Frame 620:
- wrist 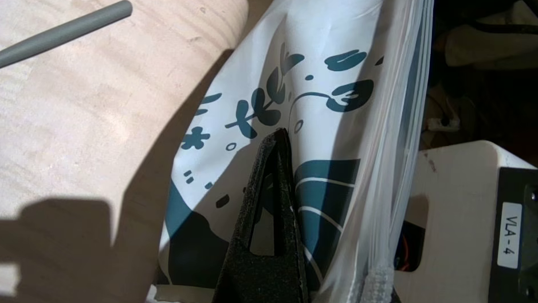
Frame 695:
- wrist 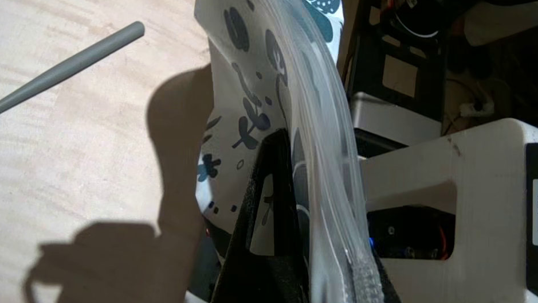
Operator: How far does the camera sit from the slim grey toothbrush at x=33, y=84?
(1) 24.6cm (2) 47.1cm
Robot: 1
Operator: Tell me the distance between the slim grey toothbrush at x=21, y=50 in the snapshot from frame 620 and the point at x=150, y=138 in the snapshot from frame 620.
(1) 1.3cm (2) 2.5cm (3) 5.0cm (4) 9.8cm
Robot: 4
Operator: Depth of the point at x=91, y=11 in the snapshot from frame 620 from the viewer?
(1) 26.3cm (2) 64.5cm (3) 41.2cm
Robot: 1
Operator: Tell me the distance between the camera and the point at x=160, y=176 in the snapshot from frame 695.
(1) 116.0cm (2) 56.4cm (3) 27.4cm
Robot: 3
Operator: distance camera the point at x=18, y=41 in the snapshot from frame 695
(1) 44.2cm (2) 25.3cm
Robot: 2
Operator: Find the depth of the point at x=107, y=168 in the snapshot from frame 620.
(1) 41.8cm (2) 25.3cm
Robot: 2
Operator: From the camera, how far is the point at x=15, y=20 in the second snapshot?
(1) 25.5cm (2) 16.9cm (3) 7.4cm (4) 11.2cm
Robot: 1
